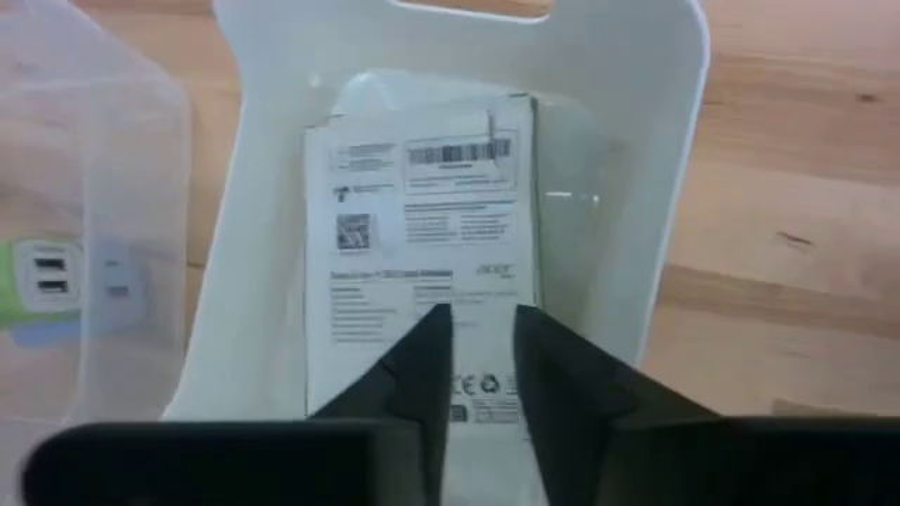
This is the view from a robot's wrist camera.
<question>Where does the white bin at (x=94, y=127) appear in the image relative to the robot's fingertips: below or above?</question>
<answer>Above.</answer>
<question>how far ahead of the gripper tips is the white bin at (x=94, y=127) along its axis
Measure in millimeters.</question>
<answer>~141 millimeters.</answer>
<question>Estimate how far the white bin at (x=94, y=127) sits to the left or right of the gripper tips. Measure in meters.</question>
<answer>Left: 0.190 meters.</answer>
